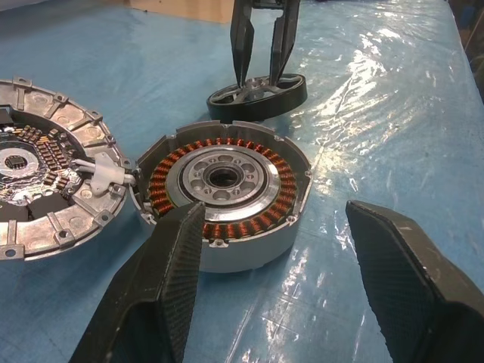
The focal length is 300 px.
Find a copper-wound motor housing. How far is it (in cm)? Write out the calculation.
Location: (251, 177)
Edges: (167, 136), (291, 245)
Span in pixels = sqrt((291 - 167)**2 + (245 - 136)**2) = 165 px
Real span ~ 9.4 cm
Depth = focal length * real span / span in pixels = 300 * 9.4 / 165 = 17.1 cm
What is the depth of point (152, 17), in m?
0.519
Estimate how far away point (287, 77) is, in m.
0.249
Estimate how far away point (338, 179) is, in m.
0.210
